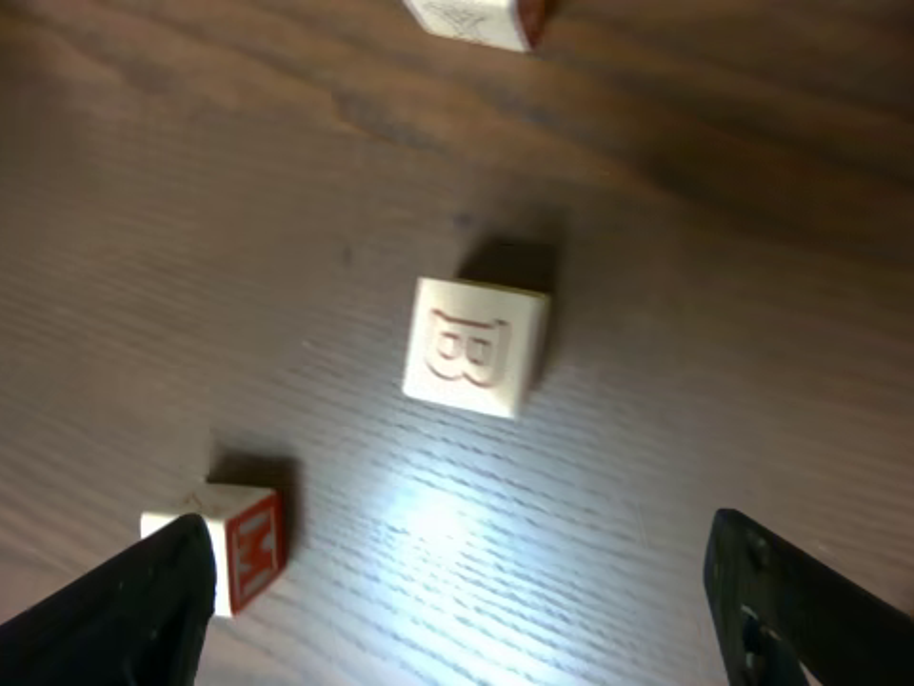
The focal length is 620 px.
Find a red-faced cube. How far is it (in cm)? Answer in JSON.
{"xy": [238, 507], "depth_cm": 19.0}
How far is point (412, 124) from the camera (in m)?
0.184
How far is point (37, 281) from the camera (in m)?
0.224
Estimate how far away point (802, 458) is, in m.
0.162
